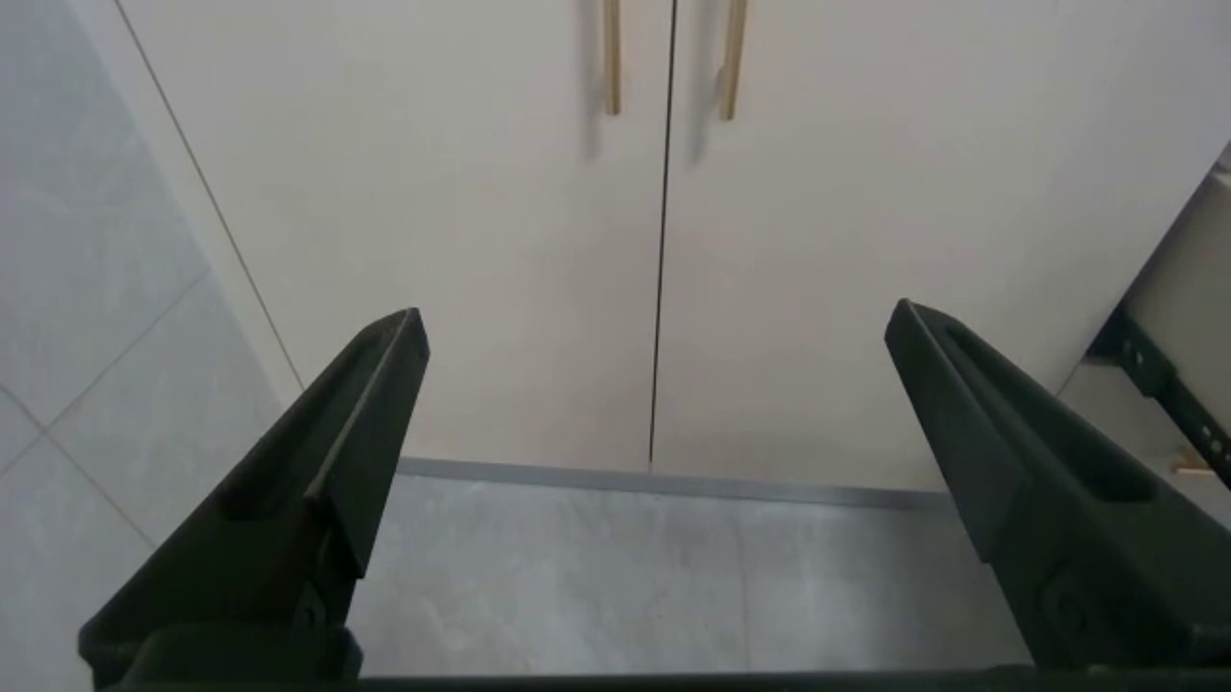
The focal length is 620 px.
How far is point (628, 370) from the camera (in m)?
0.62
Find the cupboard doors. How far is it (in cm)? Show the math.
Location: (868, 229)
Endpoints: (668, 245), (1155, 245)
Size in the image = 1155 - 668 = 487 px
Real size ≈ 37.8 cm
Distance = focal length · real size / size in the image = 620 · 37.8 / 487 = 48.1 cm
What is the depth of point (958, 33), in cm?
38.7
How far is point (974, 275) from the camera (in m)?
0.51
